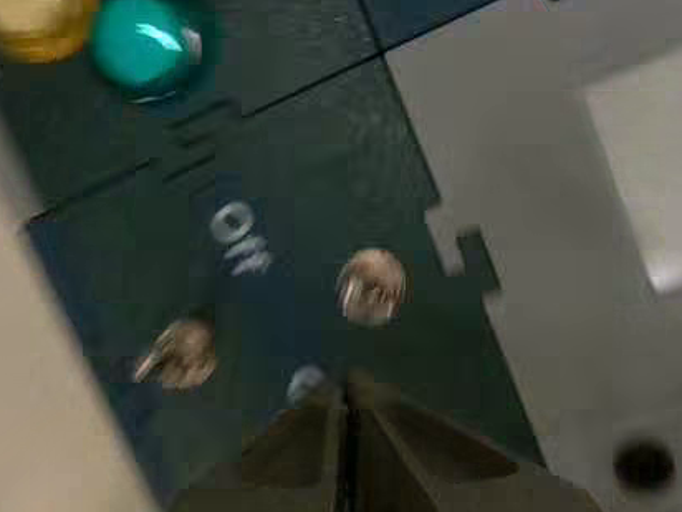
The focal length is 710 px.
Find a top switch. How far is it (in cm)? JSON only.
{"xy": [369, 285], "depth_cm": 17.4}
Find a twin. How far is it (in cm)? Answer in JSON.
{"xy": [176, 353], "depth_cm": 18.8}
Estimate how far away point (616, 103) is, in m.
0.153
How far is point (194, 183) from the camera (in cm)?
17.7
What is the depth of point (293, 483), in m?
0.088
